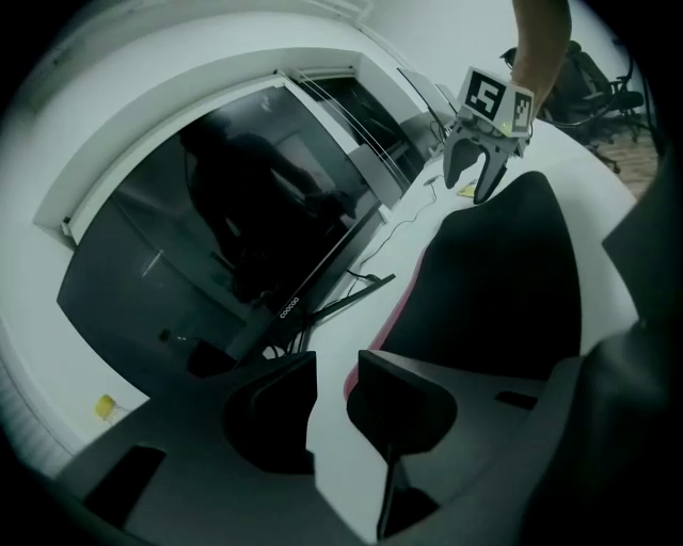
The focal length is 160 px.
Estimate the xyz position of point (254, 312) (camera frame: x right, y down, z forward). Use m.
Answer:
(-0.138, 0.065, 0.240)

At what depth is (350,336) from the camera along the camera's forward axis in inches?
10.89

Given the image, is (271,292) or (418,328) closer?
(418,328)

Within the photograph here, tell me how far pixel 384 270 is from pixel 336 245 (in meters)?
0.122

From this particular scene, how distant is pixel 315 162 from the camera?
27.1 centimetres

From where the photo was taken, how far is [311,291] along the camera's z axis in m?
0.398

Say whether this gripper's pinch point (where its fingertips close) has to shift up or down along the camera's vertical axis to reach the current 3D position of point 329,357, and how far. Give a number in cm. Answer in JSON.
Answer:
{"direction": "down", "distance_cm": 10.1}

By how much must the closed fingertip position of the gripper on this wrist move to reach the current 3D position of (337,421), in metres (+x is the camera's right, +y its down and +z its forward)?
(-0.010, 0.144, 0.058)

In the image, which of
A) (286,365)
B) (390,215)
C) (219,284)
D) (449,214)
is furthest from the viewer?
(390,215)

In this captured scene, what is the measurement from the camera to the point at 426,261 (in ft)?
0.834

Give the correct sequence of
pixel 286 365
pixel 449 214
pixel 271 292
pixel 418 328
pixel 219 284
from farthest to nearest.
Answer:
1. pixel 449 214
2. pixel 271 292
3. pixel 219 284
4. pixel 418 328
5. pixel 286 365

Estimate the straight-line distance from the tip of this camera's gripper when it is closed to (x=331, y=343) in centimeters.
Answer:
20.8

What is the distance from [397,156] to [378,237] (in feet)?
3.167

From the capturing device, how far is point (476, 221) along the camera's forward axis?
0.220 metres

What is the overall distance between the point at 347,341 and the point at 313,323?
0.434 ft

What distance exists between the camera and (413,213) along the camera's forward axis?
43.4 cm

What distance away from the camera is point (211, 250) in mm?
201

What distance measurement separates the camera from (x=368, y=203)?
1.126ft

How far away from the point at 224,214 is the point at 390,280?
0.309 meters

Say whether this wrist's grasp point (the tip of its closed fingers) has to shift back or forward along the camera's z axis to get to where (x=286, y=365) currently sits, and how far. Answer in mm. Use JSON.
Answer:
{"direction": "back", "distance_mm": 35}

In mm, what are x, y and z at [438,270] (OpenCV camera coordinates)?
(150, -5, 222)

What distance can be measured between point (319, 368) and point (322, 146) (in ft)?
1.416

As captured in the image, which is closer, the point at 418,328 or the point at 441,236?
the point at 418,328

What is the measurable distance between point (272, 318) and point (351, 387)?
16.6 cm

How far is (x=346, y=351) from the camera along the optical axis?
258mm

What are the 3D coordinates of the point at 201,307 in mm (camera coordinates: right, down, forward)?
(-208, 52, 196)
